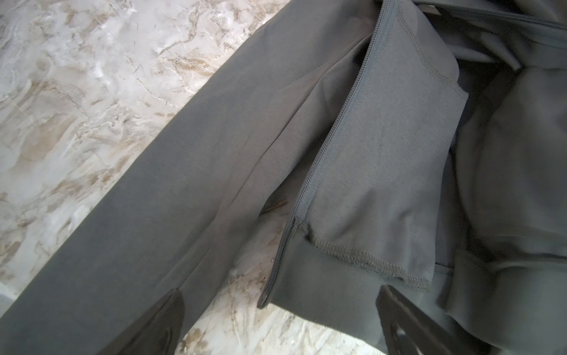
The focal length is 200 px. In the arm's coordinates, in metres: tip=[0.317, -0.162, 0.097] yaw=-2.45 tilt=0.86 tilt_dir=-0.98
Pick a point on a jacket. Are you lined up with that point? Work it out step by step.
Jacket: pixel (215, 154)
Spot straight below the gripper: (267, 291)
Offset right in the image ≈ -0.056 m
Offset up in the image ≈ 0.119 m
Image right, in the arm's axes = (cos(yaw), sin(yaw)) = (cos(-2.45), sin(-2.45)) = (-0.770, -0.638)
Image up, in the arm's axes = (-sin(yaw), cos(yaw)) = (0.638, -0.770)
Move = offset right · image right + offset up · image up = -0.056 · (-0.770, -0.638) + 0.119 · (0.638, -0.770) = (0.119, -0.056) m
Goal = tip + move = (0.317, -0.162) + (0.119, -0.056) = (0.436, -0.218) m
Length of the move = √(0.119² + (-0.056)²) = 0.132 m
Lined up (within 0.02 m)? 0.132 ≥ 0.02, so no
